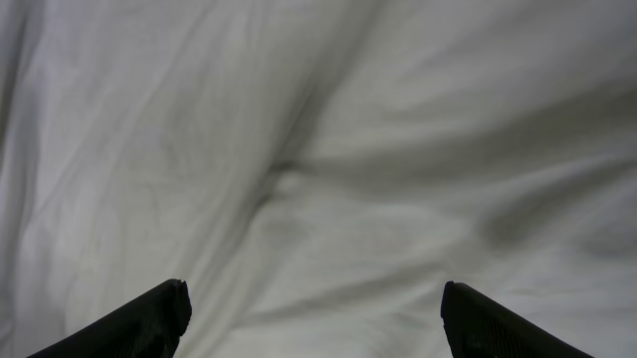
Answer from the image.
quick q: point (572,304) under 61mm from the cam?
nope
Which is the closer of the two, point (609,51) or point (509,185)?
point (609,51)
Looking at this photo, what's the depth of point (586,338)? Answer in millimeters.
roughly 128mm
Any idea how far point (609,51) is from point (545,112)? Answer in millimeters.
roughly 23mm
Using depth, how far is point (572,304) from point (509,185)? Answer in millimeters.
roughly 56mm
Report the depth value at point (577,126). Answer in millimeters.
roughly 108mm
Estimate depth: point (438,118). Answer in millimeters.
roughly 122mm
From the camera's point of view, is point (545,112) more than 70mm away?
yep
